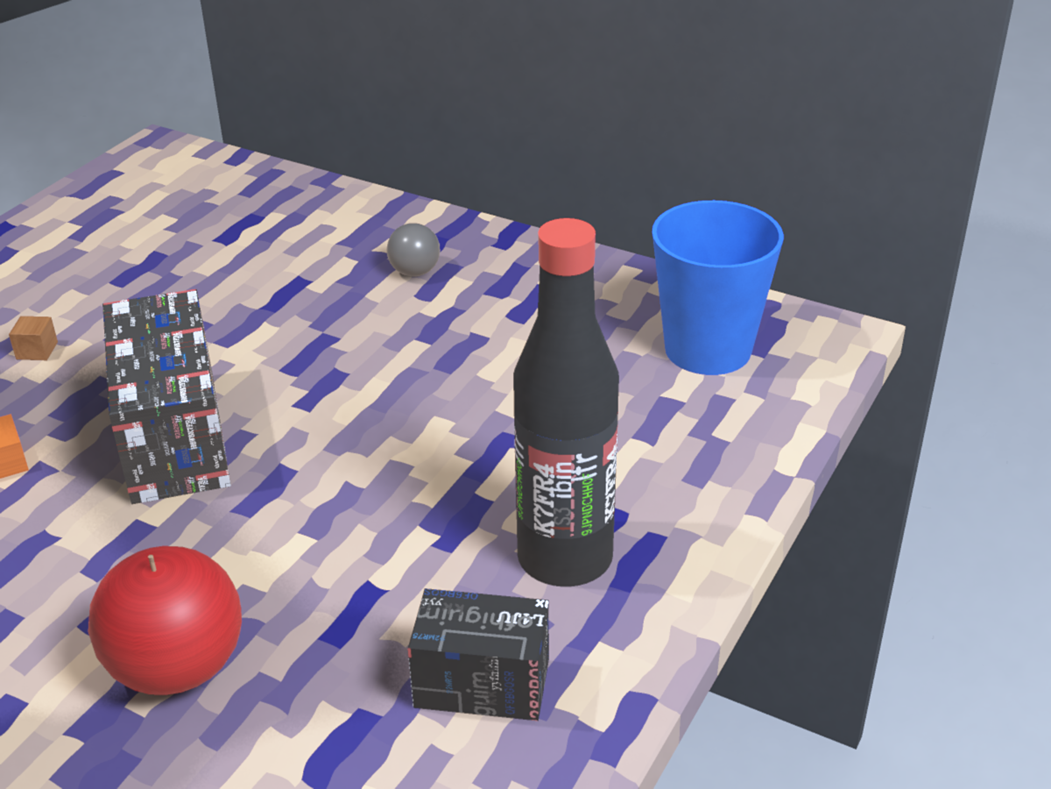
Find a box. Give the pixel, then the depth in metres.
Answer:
(163, 397), 0.877 metres

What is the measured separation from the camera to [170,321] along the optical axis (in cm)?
94.5

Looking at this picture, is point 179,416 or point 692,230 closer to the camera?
point 179,416

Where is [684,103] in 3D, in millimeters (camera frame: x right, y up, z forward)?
(134, 246, 1175)

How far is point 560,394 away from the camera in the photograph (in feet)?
2.493

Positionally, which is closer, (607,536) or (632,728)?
(632,728)

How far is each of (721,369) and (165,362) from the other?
39.2 centimetres

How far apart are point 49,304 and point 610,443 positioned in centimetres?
53.4

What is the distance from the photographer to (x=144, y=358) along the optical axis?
91.1cm

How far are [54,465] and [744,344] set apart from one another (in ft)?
1.605

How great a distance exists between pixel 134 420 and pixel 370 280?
299 millimetres

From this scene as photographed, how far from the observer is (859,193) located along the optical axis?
44.91 inches

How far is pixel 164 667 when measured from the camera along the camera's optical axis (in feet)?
2.432

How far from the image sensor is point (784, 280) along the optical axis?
1224 millimetres

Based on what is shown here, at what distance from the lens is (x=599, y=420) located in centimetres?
77.5

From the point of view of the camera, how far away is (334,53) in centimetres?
133.3

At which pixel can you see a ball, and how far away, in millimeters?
(413, 249), 1098 millimeters

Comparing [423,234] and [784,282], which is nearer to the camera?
[423,234]

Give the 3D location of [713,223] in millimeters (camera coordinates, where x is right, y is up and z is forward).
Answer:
(138, 126, 1021)
